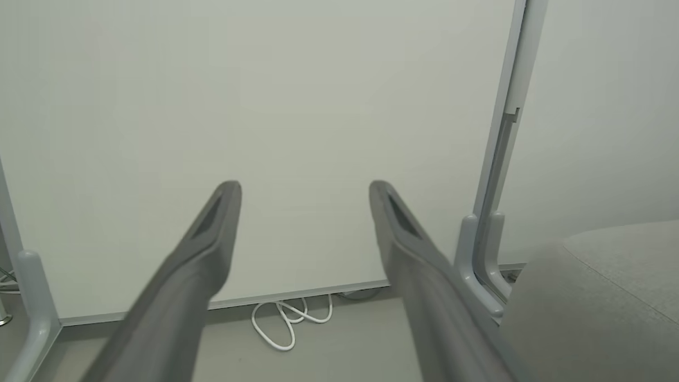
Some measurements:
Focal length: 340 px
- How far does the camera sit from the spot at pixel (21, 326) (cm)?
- 72.9 centimeters
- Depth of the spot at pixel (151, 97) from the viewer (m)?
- 0.554 meters
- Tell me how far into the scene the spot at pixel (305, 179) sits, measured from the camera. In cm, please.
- 69.6 centimeters
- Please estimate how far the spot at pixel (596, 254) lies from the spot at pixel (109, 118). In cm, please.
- 81.4 centimeters
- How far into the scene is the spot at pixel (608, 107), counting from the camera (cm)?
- 84.3 centimeters
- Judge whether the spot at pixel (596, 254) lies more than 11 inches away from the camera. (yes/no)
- Yes
